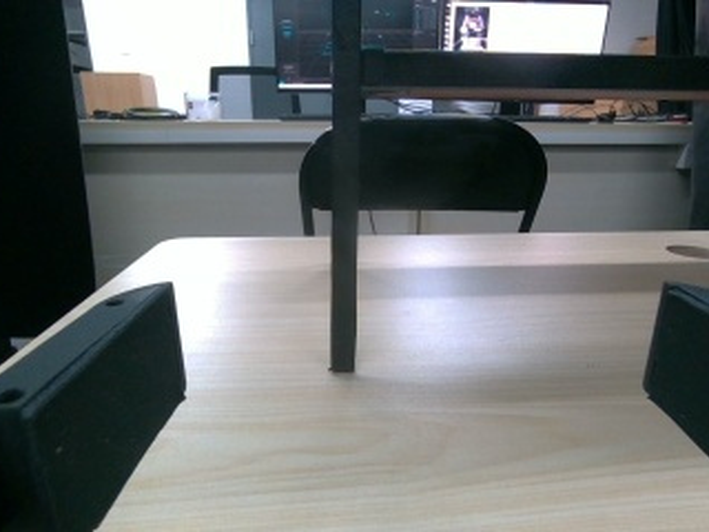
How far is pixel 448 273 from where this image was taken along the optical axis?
1.361ft

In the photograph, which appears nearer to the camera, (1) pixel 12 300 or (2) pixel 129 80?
(1) pixel 12 300

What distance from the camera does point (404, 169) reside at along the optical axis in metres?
0.796

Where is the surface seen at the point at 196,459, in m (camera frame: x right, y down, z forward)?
(-0.065, 0.079, 0.197)

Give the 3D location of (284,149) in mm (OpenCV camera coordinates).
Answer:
(-216, -360, 1493)

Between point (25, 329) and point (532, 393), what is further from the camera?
point (25, 329)

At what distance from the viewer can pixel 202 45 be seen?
3.636 meters

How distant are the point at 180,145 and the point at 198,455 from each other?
4.584 ft

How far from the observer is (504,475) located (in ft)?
0.608

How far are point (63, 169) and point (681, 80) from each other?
1.251 meters

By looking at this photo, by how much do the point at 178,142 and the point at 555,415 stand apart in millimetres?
1428

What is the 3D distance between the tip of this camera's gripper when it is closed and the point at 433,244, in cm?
39.7

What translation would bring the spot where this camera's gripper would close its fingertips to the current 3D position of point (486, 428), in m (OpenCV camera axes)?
(0.046, 0.066, 0.101)

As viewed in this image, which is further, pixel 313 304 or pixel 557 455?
pixel 313 304

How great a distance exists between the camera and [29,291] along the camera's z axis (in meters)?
1.177

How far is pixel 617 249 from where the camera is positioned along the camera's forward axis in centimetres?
48.8

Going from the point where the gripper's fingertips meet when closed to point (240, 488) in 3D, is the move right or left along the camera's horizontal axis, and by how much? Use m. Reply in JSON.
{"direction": "left", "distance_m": 0.056}

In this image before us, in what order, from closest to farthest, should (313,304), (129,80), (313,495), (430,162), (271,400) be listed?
(313,495) → (271,400) → (313,304) → (430,162) → (129,80)

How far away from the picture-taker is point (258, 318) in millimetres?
328

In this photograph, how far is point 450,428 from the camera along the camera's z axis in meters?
0.213

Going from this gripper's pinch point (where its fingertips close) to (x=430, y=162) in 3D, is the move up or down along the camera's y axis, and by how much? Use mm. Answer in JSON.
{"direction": "up", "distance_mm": 176}

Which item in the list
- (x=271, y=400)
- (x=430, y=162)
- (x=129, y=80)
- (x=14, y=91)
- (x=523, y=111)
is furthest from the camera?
(x=129, y=80)

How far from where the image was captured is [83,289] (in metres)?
1.197

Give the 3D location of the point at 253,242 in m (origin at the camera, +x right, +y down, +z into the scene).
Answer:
(-0.104, -0.024, 0.501)

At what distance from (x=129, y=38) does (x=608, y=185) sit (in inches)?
145.37

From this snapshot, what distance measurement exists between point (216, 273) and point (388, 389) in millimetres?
221

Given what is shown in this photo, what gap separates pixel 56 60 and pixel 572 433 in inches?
51.47
